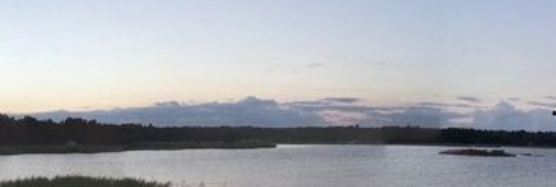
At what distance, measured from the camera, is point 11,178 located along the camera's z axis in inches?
916

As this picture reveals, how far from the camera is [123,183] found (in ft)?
68.8

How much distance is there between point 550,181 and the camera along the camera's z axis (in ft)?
84.4

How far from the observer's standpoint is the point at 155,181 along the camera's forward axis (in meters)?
21.6

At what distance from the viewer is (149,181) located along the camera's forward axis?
2143 cm
